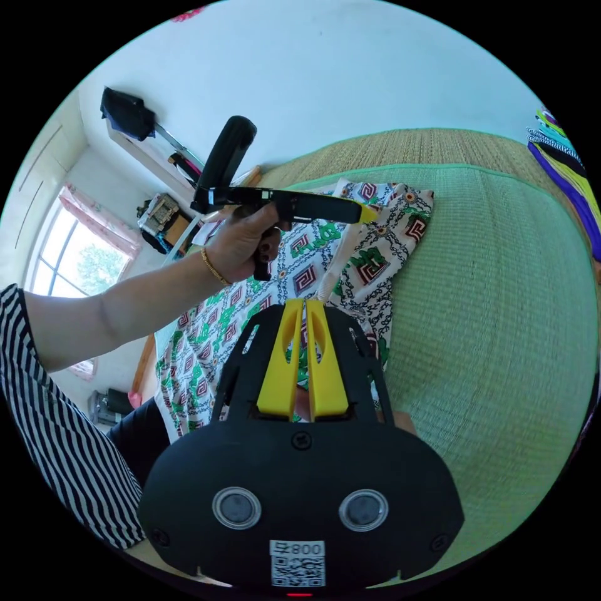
1. Determine the additional camera distance of the surface at <280, 165> over the surface at <345, 277>. Roughly is fine.
52 centimetres.
2. Determine the additional camera distance of the surface at <325, 189> over the surface at <307, 294>. Roughly is fine.
11 centimetres.
3. Determine the additional camera distance of the surface at <409, 261> over the surface at <411, 348>. Roughly is fine.
4 centimetres.
4. What's the camera depth reading for the surface at <417, 415>? Roughly is fine.
12 centimetres.
5. Not the pixel distance, the real one: how far is the surface at <307, 294> from the surface at <280, 165>? Roughly is fine.
86 centimetres.
